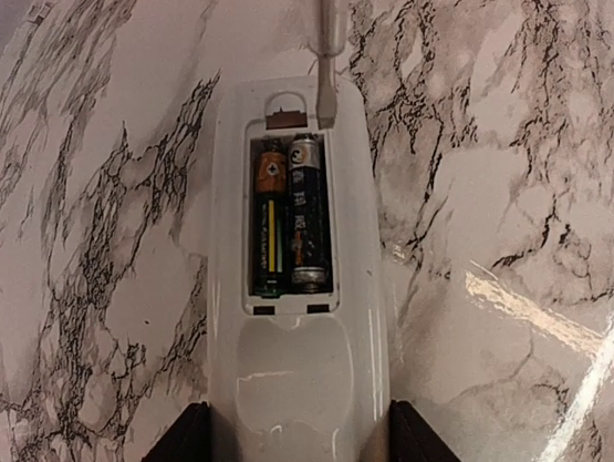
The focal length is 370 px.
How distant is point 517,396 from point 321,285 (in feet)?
0.236

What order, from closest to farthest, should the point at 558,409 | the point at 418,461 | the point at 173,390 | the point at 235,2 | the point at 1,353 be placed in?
the point at 418,461
the point at 558,409
the point at 173,390
the point at 235,2
the point at 1,353

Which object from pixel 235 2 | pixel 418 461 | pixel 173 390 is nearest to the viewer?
pixel 418 461

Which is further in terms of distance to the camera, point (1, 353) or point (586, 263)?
point (1, 353)

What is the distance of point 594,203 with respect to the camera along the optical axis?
0.096m

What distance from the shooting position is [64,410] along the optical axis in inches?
6.24

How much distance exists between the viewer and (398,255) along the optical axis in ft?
0.381

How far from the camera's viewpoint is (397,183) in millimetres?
119

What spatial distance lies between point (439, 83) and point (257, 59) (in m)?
0.076

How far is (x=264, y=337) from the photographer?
90mm

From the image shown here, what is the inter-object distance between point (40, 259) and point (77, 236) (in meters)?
0.041

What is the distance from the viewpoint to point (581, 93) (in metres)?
0.101

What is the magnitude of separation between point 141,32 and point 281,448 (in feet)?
0.699

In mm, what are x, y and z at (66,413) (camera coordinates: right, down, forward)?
(-130, 100, 158)

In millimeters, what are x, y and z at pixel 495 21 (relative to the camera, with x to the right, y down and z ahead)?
(72, -79, 115)

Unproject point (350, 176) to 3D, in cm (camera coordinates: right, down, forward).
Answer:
(1.2, -1.5, 10.4)

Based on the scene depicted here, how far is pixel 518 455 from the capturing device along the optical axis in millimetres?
92

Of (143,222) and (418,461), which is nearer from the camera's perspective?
(418,461)

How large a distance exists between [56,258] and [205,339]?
0.109 meters

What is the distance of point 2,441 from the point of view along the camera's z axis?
0.182 m

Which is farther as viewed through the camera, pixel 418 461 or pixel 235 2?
pixel 235 2

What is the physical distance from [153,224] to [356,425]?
11.6 cm

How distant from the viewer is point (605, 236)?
0.306 ft
